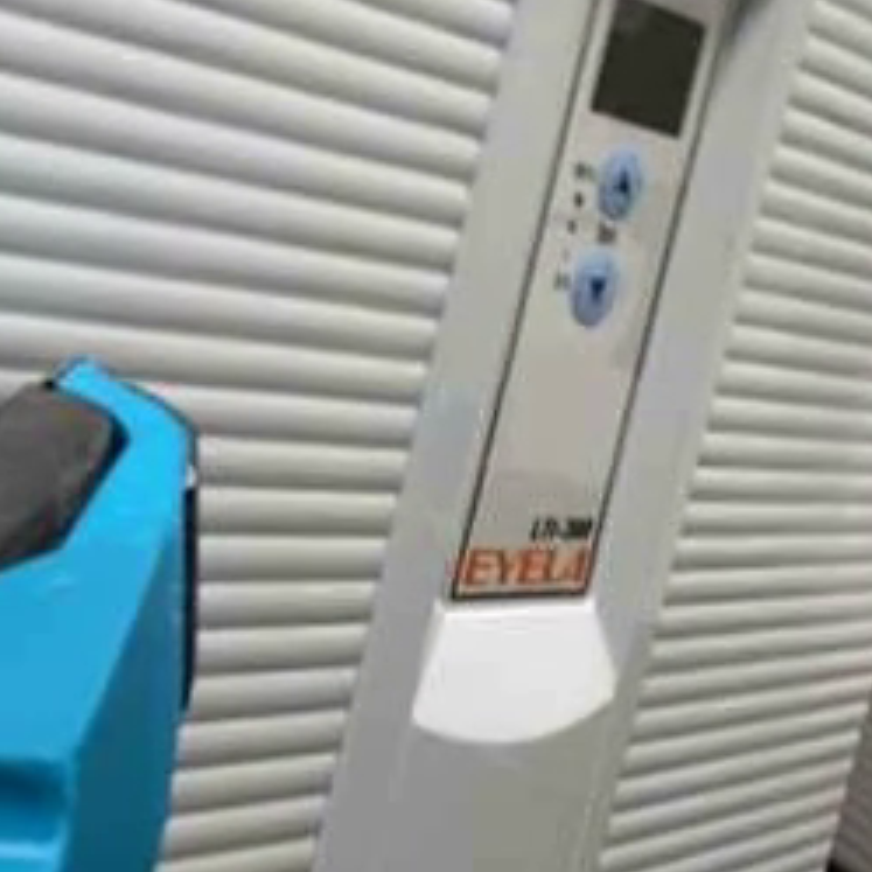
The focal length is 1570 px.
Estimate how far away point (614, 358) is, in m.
0.285
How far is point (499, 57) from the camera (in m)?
0.247
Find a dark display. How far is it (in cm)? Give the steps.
Pixel: (649, 61)
Edge pixels: (636, 119), (664, 11)
Span in the image = sqrt((664 - 636)^2 + (119 - 11)^2) = 112 px
Physical span: about 1.9 cm
Depth = focal length * physical span / span in the image = 1570 * 1.9 / 112 = 26.6 cm
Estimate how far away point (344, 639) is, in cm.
25.1
